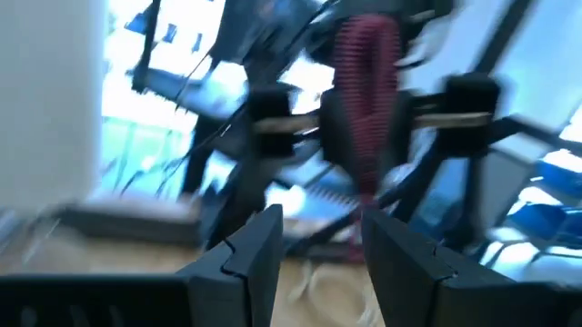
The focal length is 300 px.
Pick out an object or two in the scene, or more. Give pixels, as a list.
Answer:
- cable (367, 86)

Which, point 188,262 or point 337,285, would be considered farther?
point 337,285

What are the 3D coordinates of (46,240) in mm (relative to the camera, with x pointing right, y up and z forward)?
(-368, -110, 433)

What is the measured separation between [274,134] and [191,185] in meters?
0.84

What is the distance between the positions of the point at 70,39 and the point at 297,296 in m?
0.50

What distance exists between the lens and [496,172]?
1.58m

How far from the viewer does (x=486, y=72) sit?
0.54m

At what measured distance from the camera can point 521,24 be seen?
51.1 cm

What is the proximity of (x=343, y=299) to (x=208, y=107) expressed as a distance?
69.0cm

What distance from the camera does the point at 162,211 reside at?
61.5cm

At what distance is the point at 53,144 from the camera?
0.948 ft

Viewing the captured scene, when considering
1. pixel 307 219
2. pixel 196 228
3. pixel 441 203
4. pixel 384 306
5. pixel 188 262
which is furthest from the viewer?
pixel 441 203

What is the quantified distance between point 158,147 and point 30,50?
8.619 feet

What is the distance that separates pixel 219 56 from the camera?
91.5 cm

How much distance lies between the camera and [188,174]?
100.1 centimetres

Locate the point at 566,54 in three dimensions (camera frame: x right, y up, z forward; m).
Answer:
(2.533, 1.048, 2.715)

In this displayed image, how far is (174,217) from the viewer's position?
23.87 inches

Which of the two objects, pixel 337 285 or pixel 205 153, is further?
pixel 205 153
